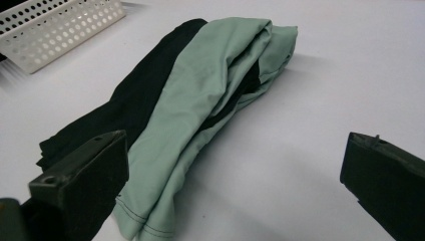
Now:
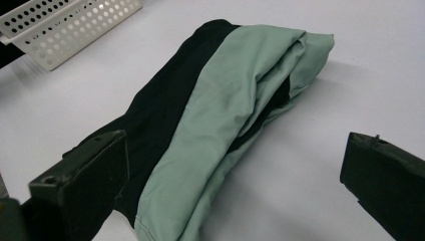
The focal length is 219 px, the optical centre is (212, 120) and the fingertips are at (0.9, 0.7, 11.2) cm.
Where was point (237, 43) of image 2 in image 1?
[210, 34]
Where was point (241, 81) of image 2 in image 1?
[214, 66]
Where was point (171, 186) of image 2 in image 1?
[147, 159]
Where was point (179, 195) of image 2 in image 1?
[155, 166]
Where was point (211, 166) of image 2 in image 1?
[186, 138]
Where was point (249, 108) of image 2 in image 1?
[221, 89]
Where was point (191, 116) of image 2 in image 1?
[168, 98]
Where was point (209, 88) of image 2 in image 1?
[185, 72]
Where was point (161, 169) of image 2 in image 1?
[138, 146]
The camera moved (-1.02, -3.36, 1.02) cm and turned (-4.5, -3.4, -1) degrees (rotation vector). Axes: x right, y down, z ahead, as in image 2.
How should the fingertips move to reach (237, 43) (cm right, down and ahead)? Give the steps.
Same point in image 1: (210, 34)
Lens distortion: small
Corrected for the turn = (210, 34) rotated by (4.5, 3.4, 1) degrees = (225, 13)
Disparity in y = 13 − 43 = -30 px
Pixels from centre = 13 − 120 = -107 px
Depth = (focal length × move down − pixels from centre × move ahead) ÷ disparity = (219 × (-3.36) − (-107) × 1.02) ÷ (-30) = (-735.84 − (-109.14)) ÷ (-30) = -626.7 ÷ (-30) = 20.9 cm
Right of the camera = (x − centre x) × depth ÷ focal length = (237 − 212) × 20.9 ÷ 219 = 2.4 cm
Down from the camera = (y − centre y) × depth ÷ focal length = (43 − 120) × 20.9 ÷ 219 = -7.3 cm
Offset = (right, down, depth) − fingertips = (2.4, -7.3, 20.9) − (0.9, 0.7, 11.2) = (1.5, -8.0, 9.7) cm
Would the fingertips close on that exact spot? no
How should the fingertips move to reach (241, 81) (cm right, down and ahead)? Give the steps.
Same point in image 1: (214, 66)
Lens distortion: small
Corrected for the turn = (214, 66) rotated by (4.5, 3.4, 1) degrees = (228, 47)
Disparity in y = 47 − 81 = -34 px
Pixels from centre = 47 − 120 = -73 px
Depth = (focal length × move down − pixels from centre × move ahead) ÷ disparity = (219 × (-3.36) − (-73) × 1.02) ÷ (-34) = (-735.84 − (-74.46)) ÷ (-34) = -661.38 ÷ (-34) = 19.5 cm
Right of the camera = (x − centre x) × depth ÷ focal length = (241 − 212) × 19.5 ÷ 219 = 2.6 cm
Down from the camera = (y − centre y) × depth ÷ focal length = (81 − 120) × 19.5 ÷ 219 = -3.5 cm
Offset = (right, down, depth) − fingertips = (2.6, -3.5, 19.5) − (0.9, 0.7, 11.2) = (1.7, -4.2, 8.3) cm
Would the fingertips close on that exact spot? no
